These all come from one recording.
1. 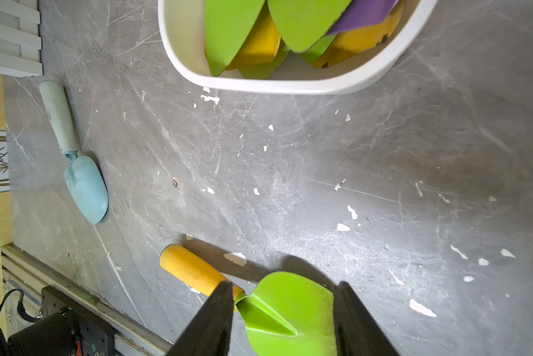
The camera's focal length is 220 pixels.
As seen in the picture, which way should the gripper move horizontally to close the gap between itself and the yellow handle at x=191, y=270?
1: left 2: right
1: left

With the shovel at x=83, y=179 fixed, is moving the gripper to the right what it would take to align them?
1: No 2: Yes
1: No

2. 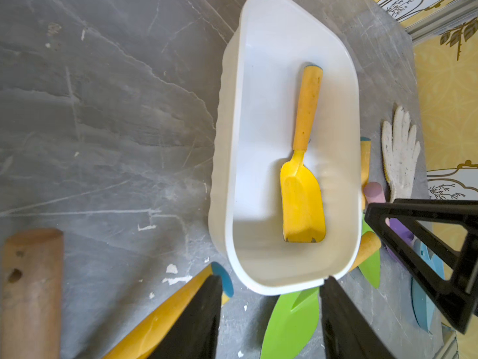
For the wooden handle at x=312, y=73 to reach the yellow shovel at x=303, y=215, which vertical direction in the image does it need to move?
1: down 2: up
1: down

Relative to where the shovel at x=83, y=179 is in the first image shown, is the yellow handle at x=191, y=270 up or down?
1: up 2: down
2: down

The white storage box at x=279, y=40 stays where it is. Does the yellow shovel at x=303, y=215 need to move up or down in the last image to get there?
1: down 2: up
2: up

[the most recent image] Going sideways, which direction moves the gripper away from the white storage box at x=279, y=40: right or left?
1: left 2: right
1: left

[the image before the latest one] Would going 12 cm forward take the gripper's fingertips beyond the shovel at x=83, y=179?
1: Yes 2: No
2: No

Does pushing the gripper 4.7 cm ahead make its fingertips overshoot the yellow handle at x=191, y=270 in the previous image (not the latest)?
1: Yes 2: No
2: No

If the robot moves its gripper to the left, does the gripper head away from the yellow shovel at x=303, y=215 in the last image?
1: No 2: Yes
2: Yes

